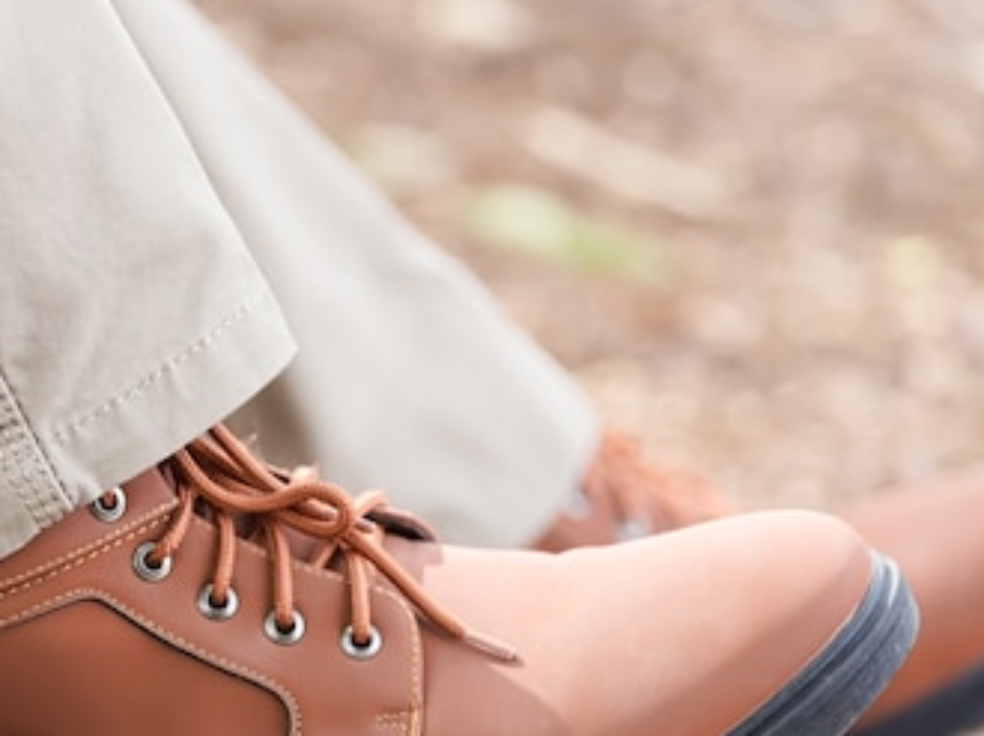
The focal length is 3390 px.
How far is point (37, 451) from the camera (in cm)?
82.6
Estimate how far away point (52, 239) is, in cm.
82.4
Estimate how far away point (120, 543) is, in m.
0.852
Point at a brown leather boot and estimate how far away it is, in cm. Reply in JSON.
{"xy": [302, 734], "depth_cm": 86.8}
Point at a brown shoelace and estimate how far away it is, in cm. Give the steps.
Position in the image: (287, 525)
Opposite edges: (171, 466), (514, 657)
Span in the image = √((514 − 171)² + (657 − 466)²) = 393 px
Actual span ≈ 10.1 cm
Distance = focal length × actual span ÷ span in the image = 3390 × 10.1 ÷ 393 = 87.1 cm
